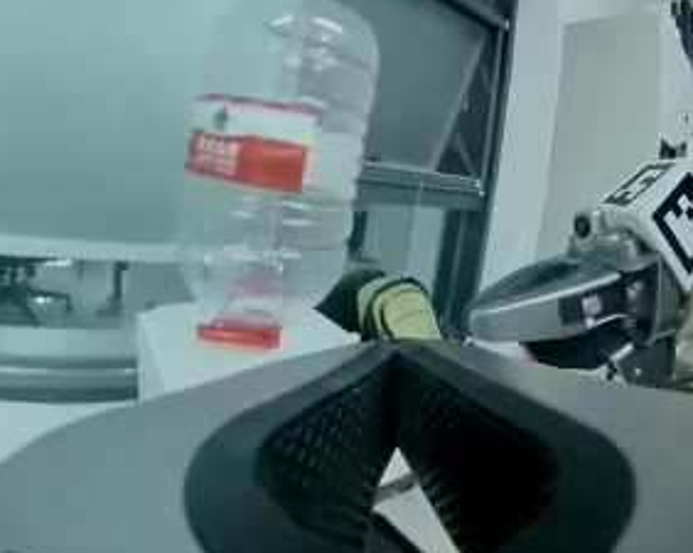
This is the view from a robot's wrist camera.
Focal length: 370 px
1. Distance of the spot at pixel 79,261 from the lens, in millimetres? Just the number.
943
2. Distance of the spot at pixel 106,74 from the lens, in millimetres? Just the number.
788
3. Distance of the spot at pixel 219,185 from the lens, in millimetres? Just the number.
420
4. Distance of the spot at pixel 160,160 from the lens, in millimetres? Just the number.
944
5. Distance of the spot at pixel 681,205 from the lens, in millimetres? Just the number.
185
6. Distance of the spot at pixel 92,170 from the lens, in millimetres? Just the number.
865
